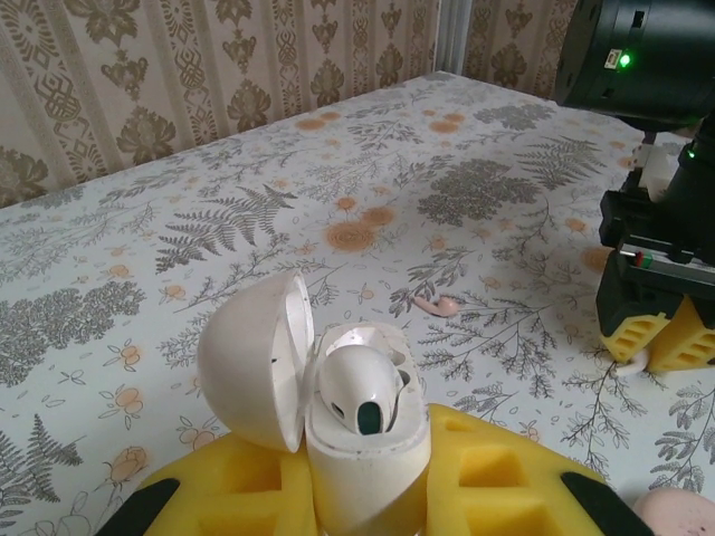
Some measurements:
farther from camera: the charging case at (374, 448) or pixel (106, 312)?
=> Pixel (106, 312)
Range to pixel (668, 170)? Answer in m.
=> 0.285 m
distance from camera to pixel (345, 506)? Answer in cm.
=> 6.5 cm
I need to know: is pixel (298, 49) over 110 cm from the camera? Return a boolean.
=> False
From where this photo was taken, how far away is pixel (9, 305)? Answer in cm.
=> 32.2 cm
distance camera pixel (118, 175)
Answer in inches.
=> 18.8 in
